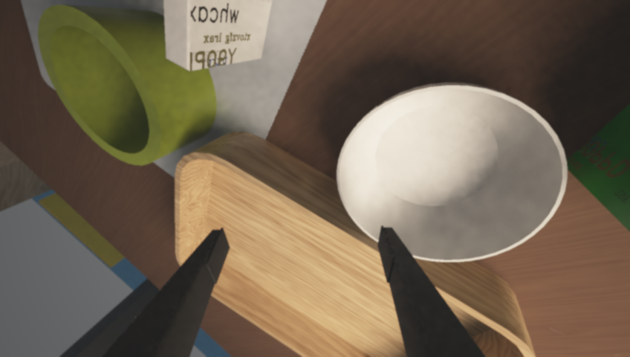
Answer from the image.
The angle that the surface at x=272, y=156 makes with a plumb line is 0°.
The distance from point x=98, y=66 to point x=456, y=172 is 25.2 cm.
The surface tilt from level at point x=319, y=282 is 0°.
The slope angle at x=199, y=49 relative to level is 90°.
